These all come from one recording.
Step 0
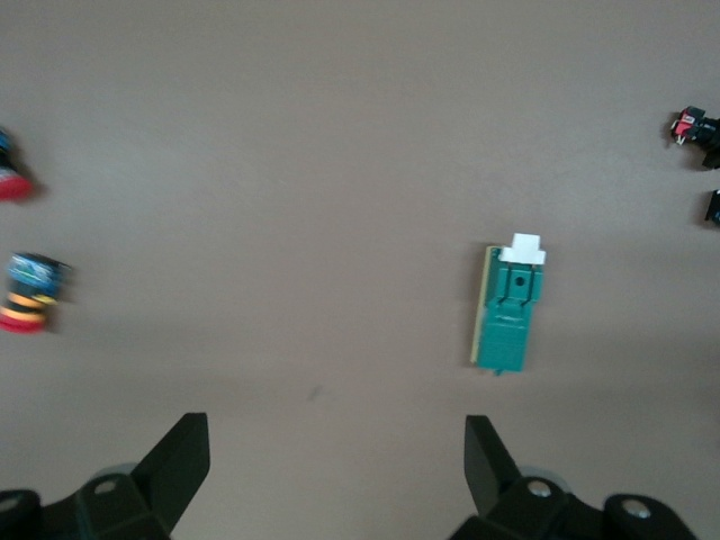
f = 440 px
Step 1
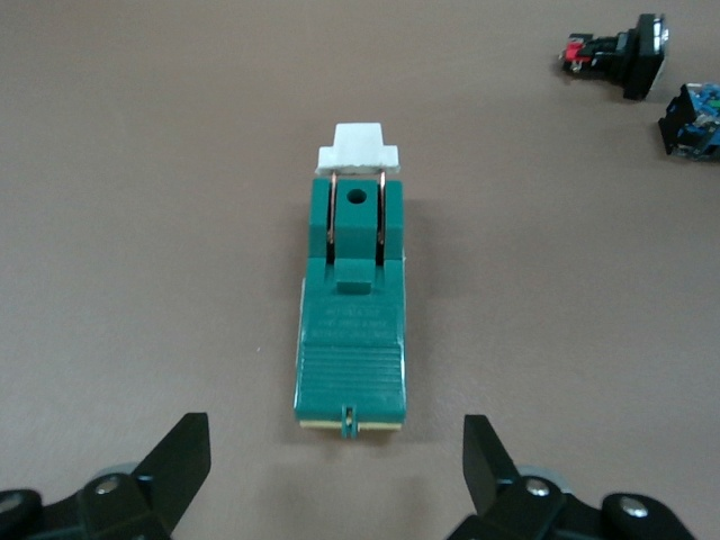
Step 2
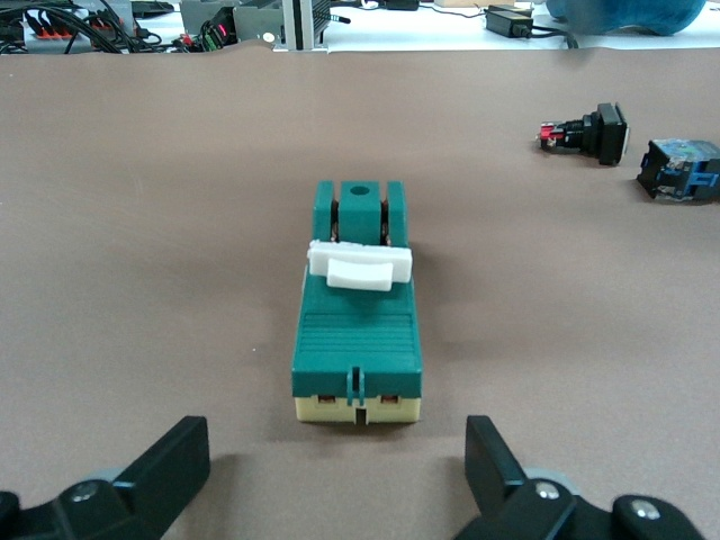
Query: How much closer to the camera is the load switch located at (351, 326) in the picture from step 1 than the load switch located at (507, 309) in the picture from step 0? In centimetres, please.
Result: 23.5
